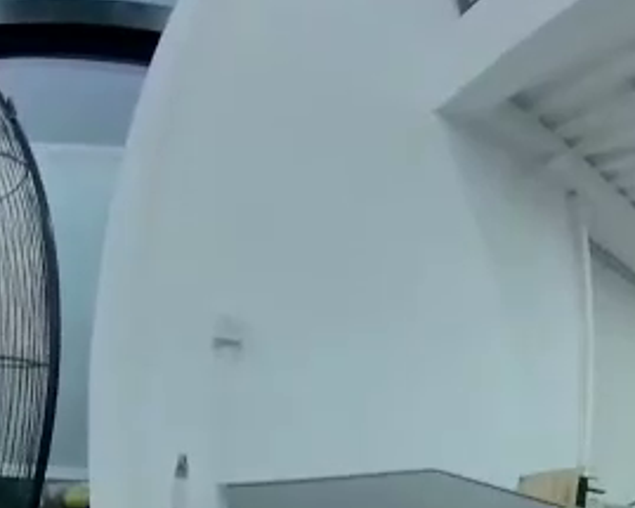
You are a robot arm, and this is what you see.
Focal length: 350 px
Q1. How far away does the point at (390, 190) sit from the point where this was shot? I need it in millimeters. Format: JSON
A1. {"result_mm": 1489}

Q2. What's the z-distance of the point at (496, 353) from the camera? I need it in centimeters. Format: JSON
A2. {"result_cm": 146.5}

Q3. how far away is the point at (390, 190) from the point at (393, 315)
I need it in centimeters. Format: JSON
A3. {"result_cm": 51.8}

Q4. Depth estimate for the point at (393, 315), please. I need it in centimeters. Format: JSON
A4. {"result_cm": 129.0}

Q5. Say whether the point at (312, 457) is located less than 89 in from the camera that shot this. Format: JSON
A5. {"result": true}

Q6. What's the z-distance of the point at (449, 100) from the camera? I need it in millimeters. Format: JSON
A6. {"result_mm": 1751}

